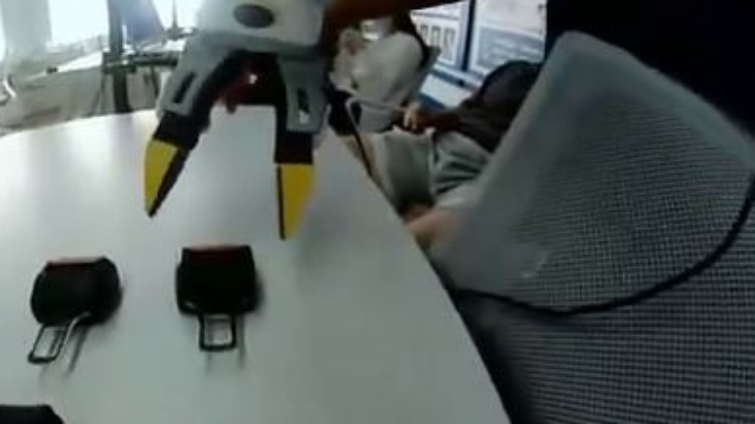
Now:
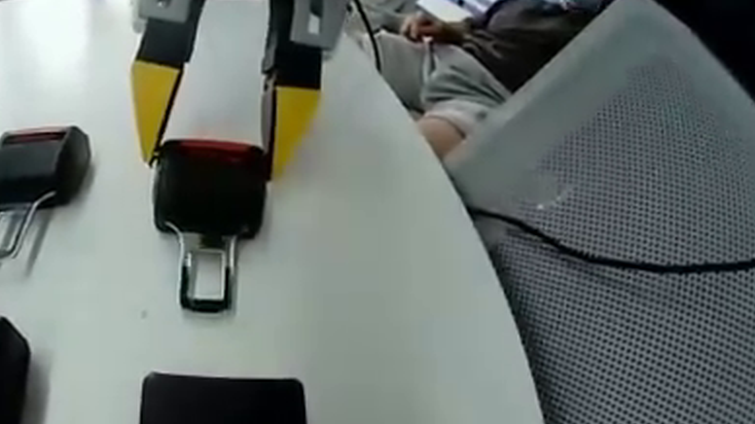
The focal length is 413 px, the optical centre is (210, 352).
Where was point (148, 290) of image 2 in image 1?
[171, 383]
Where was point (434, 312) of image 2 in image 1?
[419, 388]
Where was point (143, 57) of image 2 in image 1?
moved
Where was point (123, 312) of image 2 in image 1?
[146, 406]
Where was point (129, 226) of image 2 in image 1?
[152, 338]
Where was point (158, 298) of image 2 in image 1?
[175, 395]
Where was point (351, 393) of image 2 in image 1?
out of view
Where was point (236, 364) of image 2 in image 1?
out of view
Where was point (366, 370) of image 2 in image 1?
out of view
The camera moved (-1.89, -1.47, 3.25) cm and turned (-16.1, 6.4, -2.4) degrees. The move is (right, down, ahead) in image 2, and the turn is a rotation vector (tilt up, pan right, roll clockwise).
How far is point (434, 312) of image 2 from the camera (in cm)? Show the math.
Match in image 1: (419, 388)
Lens distortion: too large to triangulate
Depth ~ 17.8 cm
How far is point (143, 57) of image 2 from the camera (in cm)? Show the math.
Match in image 1: it moved, so can't triangulate
Depth ~ 14.5 cm
